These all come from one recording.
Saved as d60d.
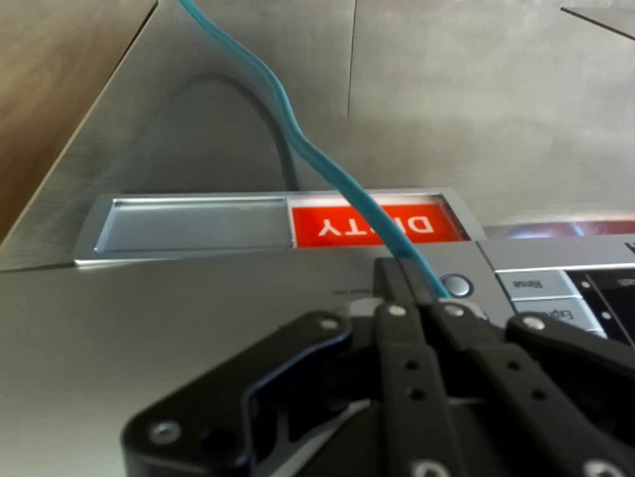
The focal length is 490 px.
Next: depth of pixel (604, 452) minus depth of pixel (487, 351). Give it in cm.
Approx. -3.0cm
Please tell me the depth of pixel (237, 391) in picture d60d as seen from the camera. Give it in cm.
Approx. 9.6cm
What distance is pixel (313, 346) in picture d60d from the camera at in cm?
Approx. 11.2cm
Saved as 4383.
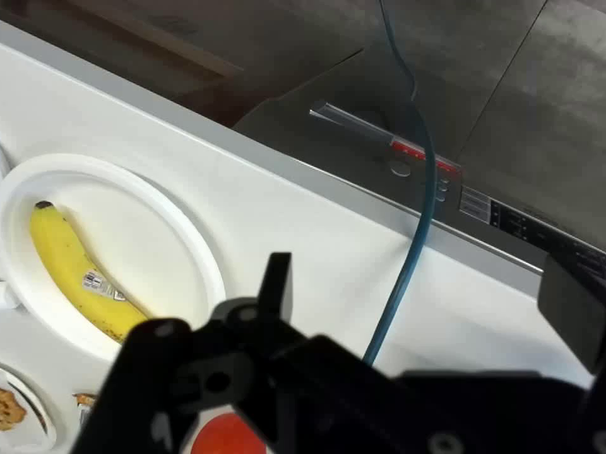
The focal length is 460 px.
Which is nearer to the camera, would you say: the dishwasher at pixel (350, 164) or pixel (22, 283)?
The dishwasher at pixel (350, 164)
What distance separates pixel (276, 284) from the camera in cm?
Approx. 13.9cm
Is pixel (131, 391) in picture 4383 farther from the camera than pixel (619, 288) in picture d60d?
No
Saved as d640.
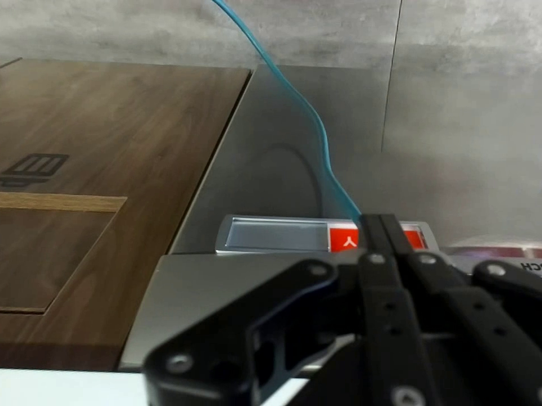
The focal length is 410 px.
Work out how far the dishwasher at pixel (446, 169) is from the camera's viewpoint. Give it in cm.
Approx. 46.4cm
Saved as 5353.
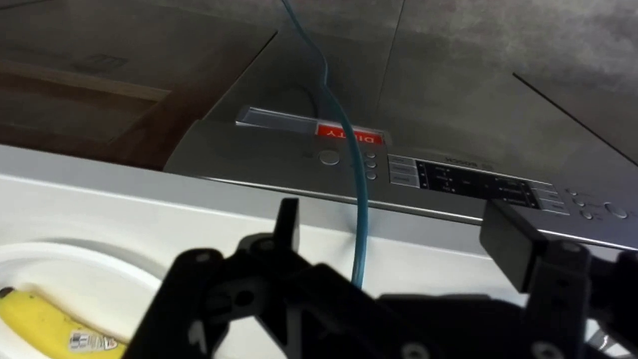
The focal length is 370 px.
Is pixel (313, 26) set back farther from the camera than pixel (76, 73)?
Yes
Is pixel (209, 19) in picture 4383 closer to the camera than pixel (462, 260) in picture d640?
No
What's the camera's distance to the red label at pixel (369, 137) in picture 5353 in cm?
Approx. 42.5cm
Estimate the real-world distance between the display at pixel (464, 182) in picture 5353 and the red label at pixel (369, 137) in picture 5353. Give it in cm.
Approx. 11.7cm
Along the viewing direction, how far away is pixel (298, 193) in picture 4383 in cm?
Approx. 35.7cm
